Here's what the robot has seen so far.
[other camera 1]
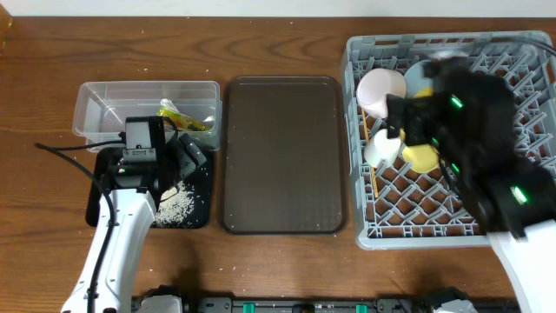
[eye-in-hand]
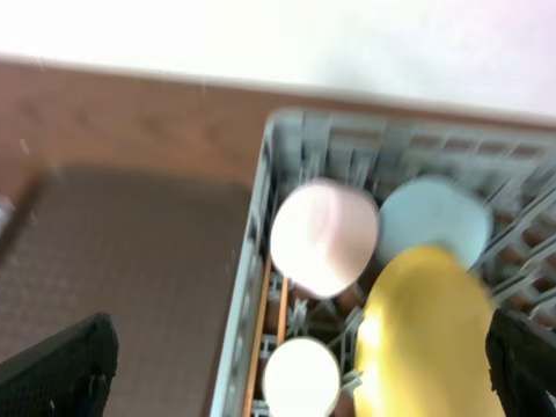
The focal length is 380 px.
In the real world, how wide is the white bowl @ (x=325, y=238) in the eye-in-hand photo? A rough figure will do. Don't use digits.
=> Eleven centimetres
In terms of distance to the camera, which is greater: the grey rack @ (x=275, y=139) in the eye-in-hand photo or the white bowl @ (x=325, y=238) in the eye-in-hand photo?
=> The grey rack
